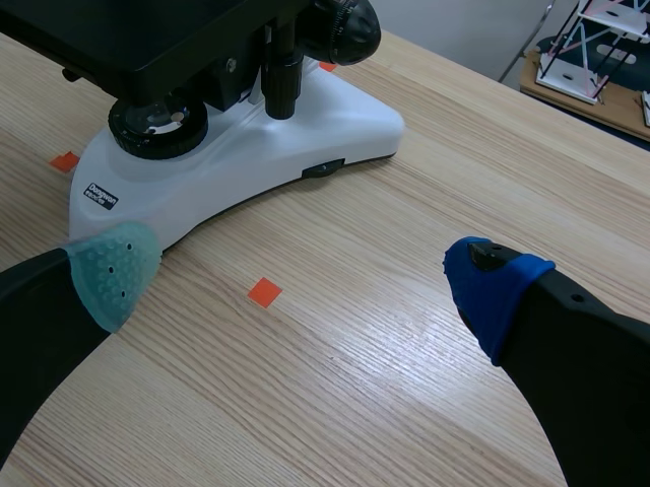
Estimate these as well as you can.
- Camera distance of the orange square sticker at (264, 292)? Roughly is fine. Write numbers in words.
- thirty-one centimetres
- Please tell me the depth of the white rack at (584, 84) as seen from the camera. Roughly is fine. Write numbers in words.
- ninety-four centimetres
